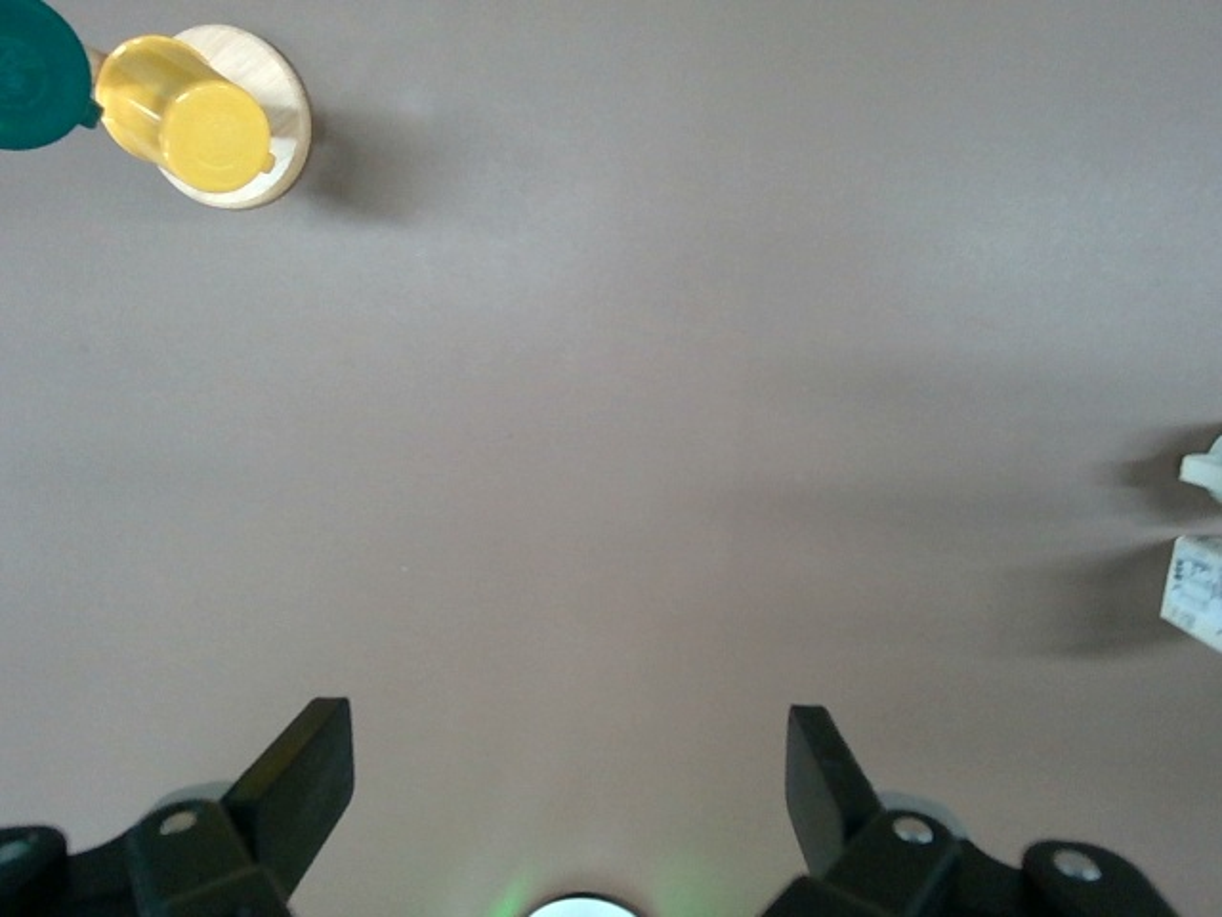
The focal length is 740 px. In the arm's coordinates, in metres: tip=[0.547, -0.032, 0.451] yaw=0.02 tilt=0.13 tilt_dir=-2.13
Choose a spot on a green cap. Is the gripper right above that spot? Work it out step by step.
Green cap: at (44, 62)
Going straight down, the gripper lands at: (642, 435)
Error right in the image ≈ -0.243 m
Error up in the image ≈ 0.208 m
Image right, in the arm's axes = (cos(yaw), sin(yaw)) = (cos(0.02), sin(0.02)) = (1.000, 0.020)
Image up, in the arm's axes = (-sin(yaw), cos(yaw)) = (-0.020, 1.000)
Move = error right · image right + error up · image up = -0.243 · (1.000, 0.020) + 0.208 · (-0.020, 1.000) = (-0.247, 0.203) m
New position = tip + move = (0.547, -0.032) + (-0.247, 0.203) = (0.300, 0.171) m
Distance to move = √((-0.247)² + 0.203²) = 0.320 m
Lined up (within 0.02 m)? 0.320 ≥ 0.02, so no
